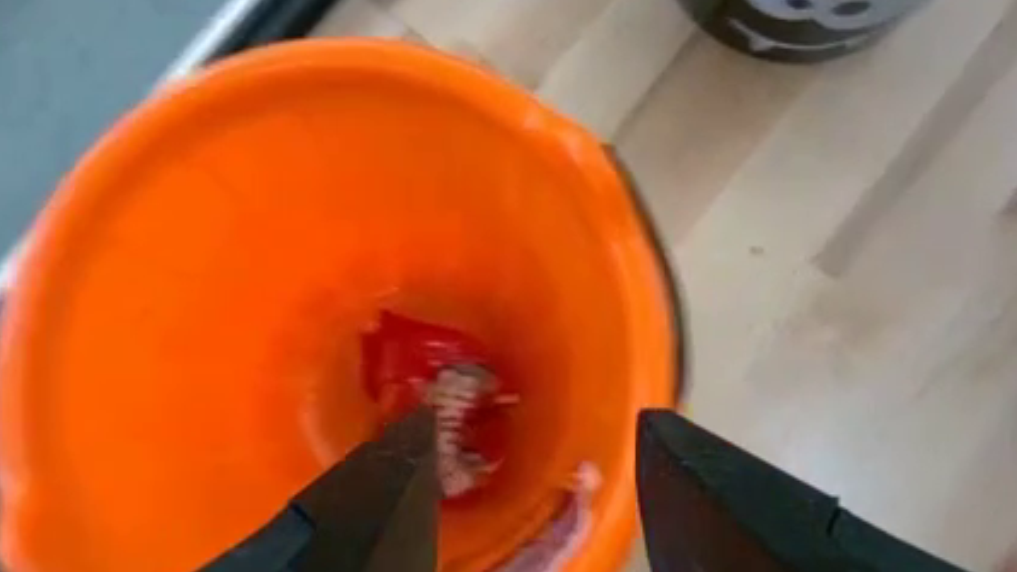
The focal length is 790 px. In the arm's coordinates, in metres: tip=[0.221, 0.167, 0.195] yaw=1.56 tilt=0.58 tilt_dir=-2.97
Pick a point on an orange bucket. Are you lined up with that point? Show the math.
Orange bucket: pixel (172, 225)
Going straight down, the gripper lands at: (558, 460)
Offset right in the picture: about -0.109 m
Offset up in the picture: about 0.067 m
Picture right, in the arm's axes = (cos(yaw), sin(yaw)) = (cos(1.56), sin(1.56)) = (0.011, 1.000)
Picture up, in the arm's axes = (-sin(yaw), cos(yaw)) = (-1.000, 0.011)
Move = offset right * picture right + offset up * picture up = -0.109 * (0.011, 1.000) + 0.067 * (-1.000, 0.011) = (-0.068, -0.108) m
Goal = tip + move = (0.221, 0.167) + (-0.068, -0.108) = (0.153, 0.059) m
Distance to move = sqrt((-0.068)^2 + (-0.108)^2) = 0.128 m
Lined up (within 0.02 m)? 0.128 >= 0.02, so no
